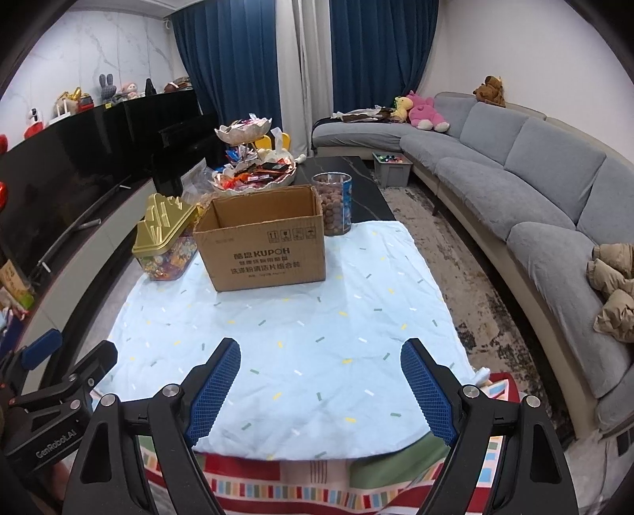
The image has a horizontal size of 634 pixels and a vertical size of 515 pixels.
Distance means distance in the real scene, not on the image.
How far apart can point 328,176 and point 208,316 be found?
1.454ft

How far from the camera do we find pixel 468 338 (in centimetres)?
80.0

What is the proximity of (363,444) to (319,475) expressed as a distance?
0.094 meters

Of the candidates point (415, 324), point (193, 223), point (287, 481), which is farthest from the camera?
point (193, 223)

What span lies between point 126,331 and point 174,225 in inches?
11.05

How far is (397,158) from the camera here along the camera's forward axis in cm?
180.7

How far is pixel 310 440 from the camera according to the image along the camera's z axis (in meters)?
0.271

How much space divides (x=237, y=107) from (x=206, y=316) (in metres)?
2.642

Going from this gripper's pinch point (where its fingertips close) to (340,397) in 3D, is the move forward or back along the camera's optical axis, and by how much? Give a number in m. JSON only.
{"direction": "forward", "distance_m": 0.188}

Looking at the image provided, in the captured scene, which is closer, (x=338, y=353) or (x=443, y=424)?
(x=443, y=424)

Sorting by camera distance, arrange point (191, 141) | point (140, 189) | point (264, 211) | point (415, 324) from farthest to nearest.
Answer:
point (191, 141)
point (140, 189)
point (264, 211)
point (415, 324)

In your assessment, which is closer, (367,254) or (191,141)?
(367,254)

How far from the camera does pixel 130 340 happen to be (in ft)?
1.286

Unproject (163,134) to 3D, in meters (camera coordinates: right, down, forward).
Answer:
(-1.164, -1.024, 1.314)

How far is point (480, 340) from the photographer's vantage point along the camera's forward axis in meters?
0.783

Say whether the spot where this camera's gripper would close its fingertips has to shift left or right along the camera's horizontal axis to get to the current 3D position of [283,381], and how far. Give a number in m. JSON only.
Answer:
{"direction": "left", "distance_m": 0.058}

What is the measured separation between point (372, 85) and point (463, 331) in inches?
105.19

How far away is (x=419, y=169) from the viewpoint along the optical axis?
1.560 metres

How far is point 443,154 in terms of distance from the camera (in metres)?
1.236

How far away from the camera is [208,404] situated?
0.255 ft

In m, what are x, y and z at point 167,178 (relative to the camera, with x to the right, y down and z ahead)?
(-1.324, -0.809, 1.688)

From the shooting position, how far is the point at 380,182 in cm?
179.8

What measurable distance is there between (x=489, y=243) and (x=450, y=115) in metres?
1.748

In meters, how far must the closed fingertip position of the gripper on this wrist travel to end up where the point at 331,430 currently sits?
0.232

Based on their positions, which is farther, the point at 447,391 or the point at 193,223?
the point at 193,223

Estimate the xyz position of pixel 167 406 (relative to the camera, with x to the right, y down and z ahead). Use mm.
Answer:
(-53, 46, 63)

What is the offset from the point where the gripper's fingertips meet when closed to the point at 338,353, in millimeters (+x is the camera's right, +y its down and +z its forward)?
(28, 92, 245)
